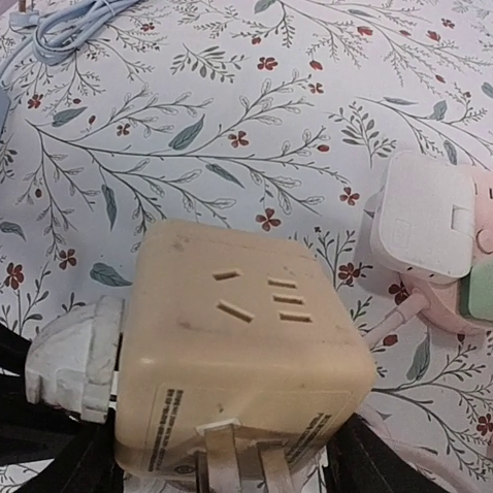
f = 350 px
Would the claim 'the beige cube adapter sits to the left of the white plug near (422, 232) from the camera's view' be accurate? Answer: Yes
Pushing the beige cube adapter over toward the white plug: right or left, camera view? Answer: Right
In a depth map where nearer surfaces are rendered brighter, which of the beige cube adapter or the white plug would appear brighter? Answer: The beige cube adapter
